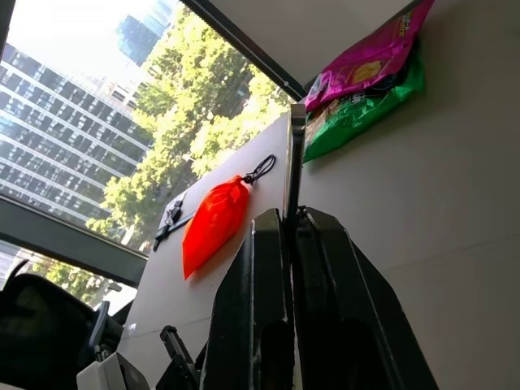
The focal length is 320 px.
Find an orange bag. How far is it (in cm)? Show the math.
Location: (217, 219)
Edges: (202, 200), (241, 224)
Size in the image = sqrt((241 - 202)^2 + (224 - 200)^2) = 46 px
True size ≈ 8.2 cm
Distance = focal length * true size / size in the image = 320 * 8.2 / 46 = 57.0 cm
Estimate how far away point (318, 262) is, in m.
0.070
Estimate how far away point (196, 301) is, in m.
0.558
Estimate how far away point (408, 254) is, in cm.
30.3
